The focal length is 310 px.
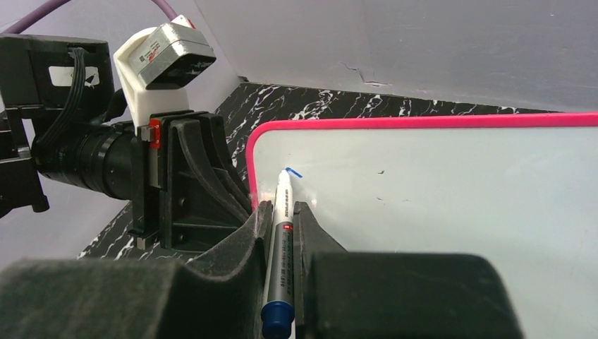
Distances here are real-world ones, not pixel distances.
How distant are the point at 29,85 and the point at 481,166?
283mm

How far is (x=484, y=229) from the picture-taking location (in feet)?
0.520

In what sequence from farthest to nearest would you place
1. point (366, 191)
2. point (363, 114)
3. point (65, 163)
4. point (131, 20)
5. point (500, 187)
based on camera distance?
point (131, 20)
point (363, 114)
point (65, 163)
point (366, 191)
point (500, 187)

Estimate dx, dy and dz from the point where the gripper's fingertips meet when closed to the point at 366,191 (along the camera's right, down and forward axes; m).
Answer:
(0.047, -0.006, 0.031)

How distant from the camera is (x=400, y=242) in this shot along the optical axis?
18.0 centimetres

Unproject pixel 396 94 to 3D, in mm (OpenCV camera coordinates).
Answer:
(183, -147, 574)

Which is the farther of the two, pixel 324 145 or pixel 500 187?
pixel 324 145

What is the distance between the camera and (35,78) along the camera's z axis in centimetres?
20.4

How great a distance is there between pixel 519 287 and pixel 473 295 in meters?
0.166

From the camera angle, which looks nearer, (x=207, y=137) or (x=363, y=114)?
(x=207, y=137)

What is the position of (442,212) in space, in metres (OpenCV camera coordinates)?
(0.078, 0.021, 0.165)

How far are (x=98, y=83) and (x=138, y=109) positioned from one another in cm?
5.8

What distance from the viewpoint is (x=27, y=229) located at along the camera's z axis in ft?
1.764

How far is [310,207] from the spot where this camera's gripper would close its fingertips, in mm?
51

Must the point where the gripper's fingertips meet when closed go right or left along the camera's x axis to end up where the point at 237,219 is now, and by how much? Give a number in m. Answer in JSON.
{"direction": "left", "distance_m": 0.037}

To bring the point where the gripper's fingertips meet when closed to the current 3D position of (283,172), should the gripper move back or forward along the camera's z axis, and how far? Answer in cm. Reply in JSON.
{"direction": "forward", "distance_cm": 4.1}

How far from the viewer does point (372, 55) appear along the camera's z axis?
0.555 m

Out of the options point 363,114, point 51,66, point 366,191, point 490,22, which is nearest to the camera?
point 366,191

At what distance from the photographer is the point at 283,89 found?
2.308ft

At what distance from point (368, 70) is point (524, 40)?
247mm

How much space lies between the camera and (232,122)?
0.684 m

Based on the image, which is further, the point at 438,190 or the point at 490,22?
the point at 490,22

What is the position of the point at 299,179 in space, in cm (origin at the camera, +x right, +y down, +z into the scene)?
(0.0, 0.4, 19.7)

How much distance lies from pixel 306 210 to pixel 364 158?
0.206 feet

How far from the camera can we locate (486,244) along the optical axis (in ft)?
0.524

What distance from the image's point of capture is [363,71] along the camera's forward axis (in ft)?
1.941

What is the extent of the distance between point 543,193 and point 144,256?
544mm
